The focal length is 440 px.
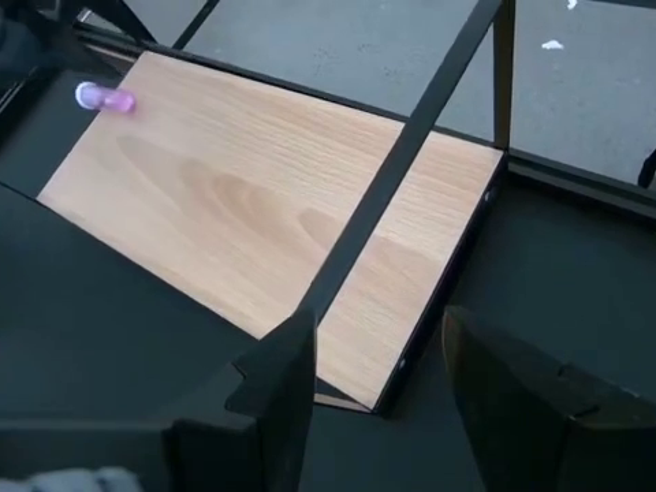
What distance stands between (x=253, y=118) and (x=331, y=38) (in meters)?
1.46

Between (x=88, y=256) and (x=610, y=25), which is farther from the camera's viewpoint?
(x=610, y=25)

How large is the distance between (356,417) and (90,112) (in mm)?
487

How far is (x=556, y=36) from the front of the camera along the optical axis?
1.37m

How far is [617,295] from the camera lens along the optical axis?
0.964 ft

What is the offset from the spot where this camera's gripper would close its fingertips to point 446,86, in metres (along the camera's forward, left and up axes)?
(0.083, -0.039, 0.089)

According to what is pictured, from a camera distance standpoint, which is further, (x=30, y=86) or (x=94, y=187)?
(x=30, y=86)

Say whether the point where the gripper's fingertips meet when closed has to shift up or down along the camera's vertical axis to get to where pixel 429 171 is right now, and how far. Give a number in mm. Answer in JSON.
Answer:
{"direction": "up", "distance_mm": 75}

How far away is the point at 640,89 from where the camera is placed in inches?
47.94

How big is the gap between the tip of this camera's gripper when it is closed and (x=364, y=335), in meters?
0.20

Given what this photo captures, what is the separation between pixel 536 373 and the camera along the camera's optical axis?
0.07 m

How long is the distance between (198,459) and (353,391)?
10.32 inches

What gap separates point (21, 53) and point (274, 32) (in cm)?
166.8

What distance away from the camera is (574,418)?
56 mm

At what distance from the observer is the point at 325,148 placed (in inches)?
14.42

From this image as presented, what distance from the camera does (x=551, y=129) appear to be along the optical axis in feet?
4.13

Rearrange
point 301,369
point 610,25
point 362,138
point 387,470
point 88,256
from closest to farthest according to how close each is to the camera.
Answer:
point 301,369 → point 387,470 → point 362,138 → point 88,256 → point 610,25

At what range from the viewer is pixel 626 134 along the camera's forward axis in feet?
3.88

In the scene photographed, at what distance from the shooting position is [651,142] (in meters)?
1.15

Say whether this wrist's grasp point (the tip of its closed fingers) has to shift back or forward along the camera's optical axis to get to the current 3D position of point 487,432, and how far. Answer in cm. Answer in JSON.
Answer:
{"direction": "back", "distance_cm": 2.8}

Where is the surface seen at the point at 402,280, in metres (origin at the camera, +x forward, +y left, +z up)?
(0.305, -0.052, -0.024)

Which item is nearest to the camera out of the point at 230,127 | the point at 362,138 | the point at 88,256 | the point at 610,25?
the point at 362,138

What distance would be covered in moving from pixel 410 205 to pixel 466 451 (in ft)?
0.57

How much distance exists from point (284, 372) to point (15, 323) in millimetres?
507

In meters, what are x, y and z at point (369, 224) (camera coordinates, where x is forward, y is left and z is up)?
(0.179, -0.017, 0.009)

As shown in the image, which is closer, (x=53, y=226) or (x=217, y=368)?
(x=217, y=368)

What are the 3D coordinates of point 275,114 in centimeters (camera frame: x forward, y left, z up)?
(39.7, 4.7, 11.8)
